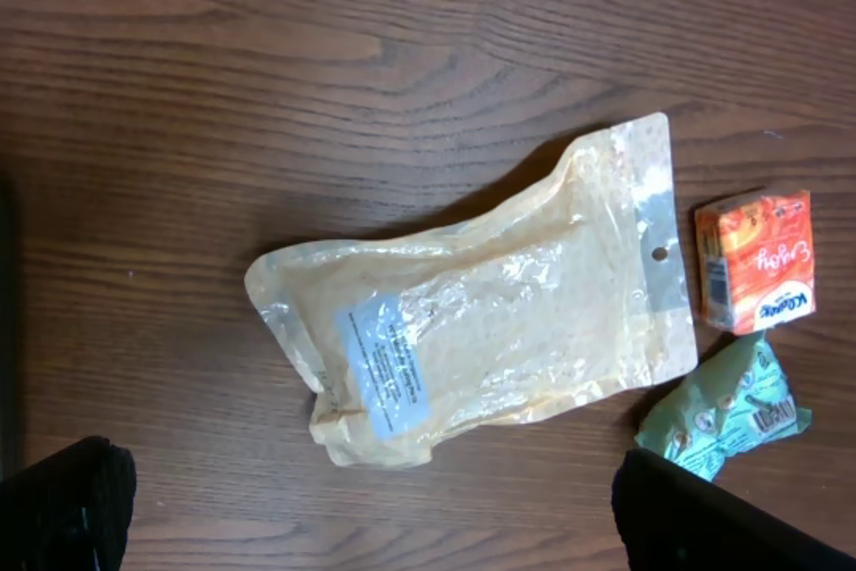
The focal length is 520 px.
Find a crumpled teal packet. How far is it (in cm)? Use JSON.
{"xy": [722, 414], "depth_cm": 29.6}
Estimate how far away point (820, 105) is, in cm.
29.7
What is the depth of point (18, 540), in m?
0.069
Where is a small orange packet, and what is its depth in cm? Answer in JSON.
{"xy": [758, 260], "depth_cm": 28.3}
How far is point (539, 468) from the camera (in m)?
0.332
